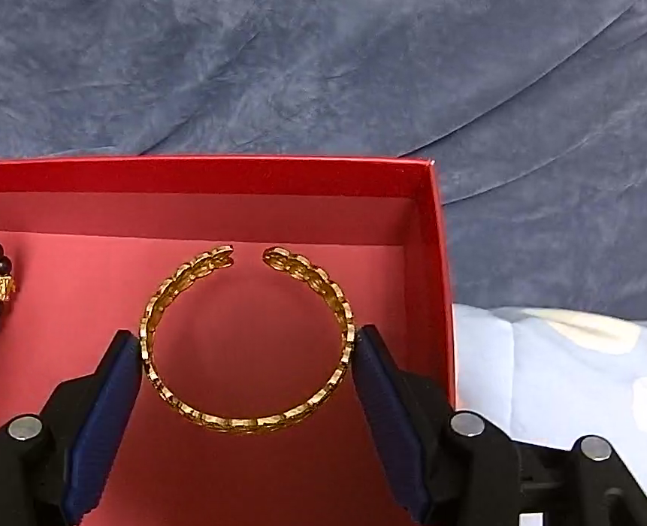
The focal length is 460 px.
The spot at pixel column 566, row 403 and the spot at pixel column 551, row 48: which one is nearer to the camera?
The spot at pixel column 566, row 403
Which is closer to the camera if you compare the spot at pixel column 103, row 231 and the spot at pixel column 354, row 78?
The spot at pixel column 103, row 231
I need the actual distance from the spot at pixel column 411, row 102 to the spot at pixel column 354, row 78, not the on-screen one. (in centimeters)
7.5 cm
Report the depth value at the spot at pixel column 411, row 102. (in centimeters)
52.9 cm
